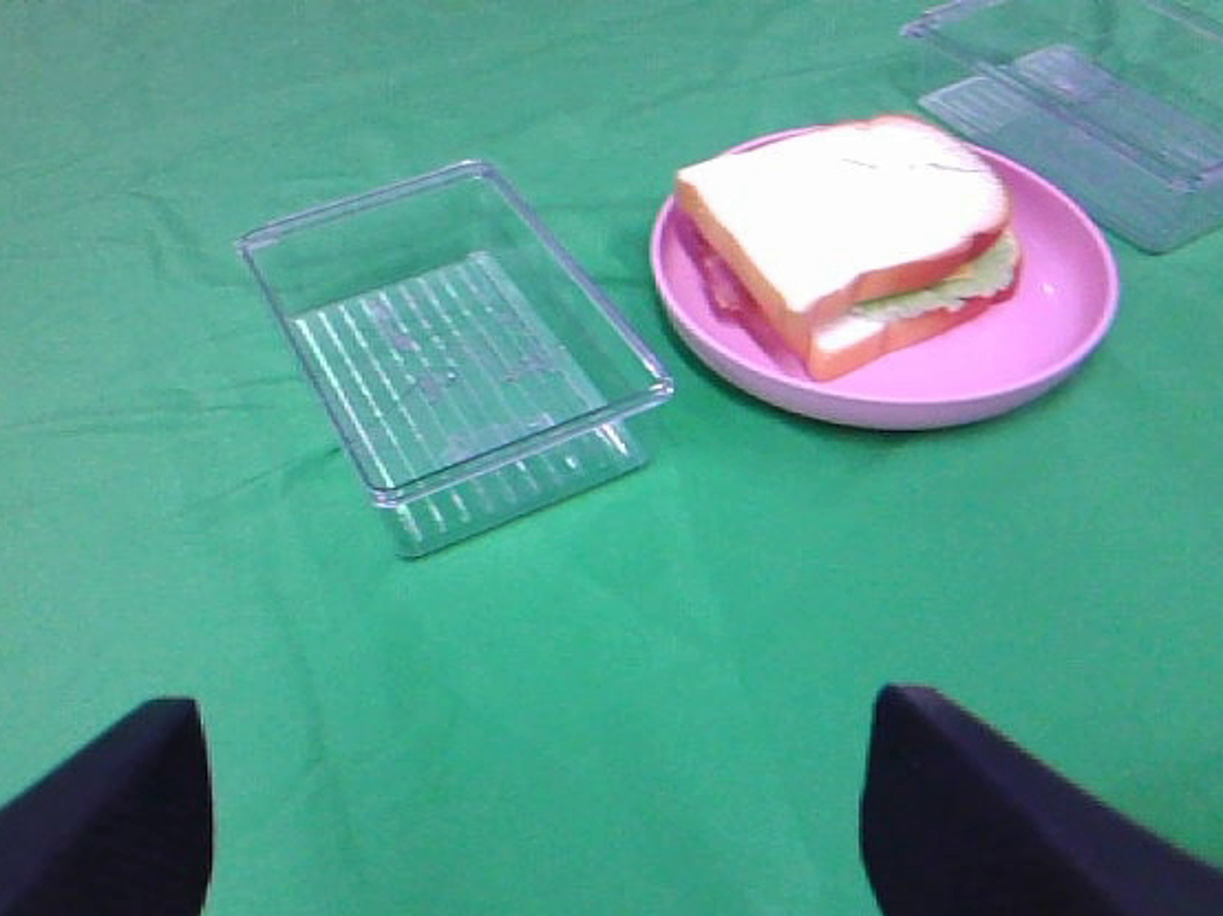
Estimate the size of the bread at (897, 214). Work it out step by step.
Real size ~ 13.2 cm
Opposite edges: (741, 281), (994, 173)
Apparent size = sqrt((994 - 741)**2 + (281 - 173)**2) = 275 px
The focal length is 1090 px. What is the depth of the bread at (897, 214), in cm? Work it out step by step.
Depth = focal length * real size / apparent size = 1090 * 13.2 / 275 = 52.3 cm
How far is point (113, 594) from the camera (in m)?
0.444
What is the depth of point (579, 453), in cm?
47.9
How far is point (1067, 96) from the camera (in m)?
0.647
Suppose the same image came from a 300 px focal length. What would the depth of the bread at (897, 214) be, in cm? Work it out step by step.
Depth = focal length * real size / apparent size = 300 * 13.2 / 275 = 14.4 cm
